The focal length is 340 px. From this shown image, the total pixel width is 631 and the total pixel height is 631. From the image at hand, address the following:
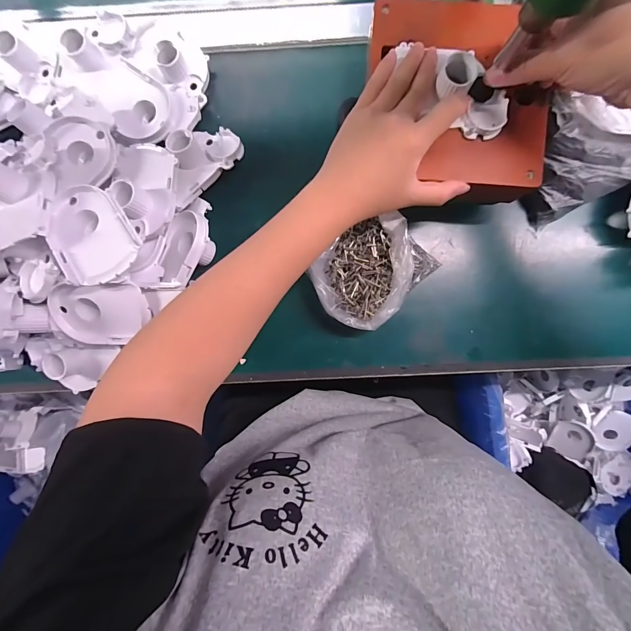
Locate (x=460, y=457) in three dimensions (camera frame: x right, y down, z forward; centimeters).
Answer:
(11.4, 11.1, 27.0)

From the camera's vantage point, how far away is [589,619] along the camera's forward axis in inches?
6.71

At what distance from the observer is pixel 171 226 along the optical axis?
346 mm

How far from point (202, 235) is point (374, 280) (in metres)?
0.167

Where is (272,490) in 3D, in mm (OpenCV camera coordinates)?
(-31, 125, 246)

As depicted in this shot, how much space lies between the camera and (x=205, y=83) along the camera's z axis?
0.352 meters

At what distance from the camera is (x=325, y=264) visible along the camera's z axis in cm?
32.5

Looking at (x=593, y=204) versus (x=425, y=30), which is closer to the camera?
(x=425, y=30)

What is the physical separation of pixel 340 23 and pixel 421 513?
0.466m

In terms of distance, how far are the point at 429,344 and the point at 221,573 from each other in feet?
0.877

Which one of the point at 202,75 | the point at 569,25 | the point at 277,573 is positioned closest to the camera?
the point at 277,573

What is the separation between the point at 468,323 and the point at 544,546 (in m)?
0.205

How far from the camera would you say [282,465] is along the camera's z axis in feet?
0.892

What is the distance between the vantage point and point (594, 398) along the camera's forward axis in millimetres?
619

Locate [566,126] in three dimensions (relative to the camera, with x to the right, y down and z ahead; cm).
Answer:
(22.4, -16.9, 30.7)

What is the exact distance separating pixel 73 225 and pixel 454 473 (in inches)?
14.68

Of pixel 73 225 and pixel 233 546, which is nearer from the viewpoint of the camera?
pixel 233 546

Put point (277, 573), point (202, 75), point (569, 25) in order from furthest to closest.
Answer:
point (202, 75)
point (569, 25)
point (277, 573)

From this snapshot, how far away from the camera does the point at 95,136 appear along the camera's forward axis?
1.041 ft

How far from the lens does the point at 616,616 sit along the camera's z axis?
0.567 ft

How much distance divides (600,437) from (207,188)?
82.4 centimetres

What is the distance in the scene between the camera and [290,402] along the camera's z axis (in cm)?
42.6
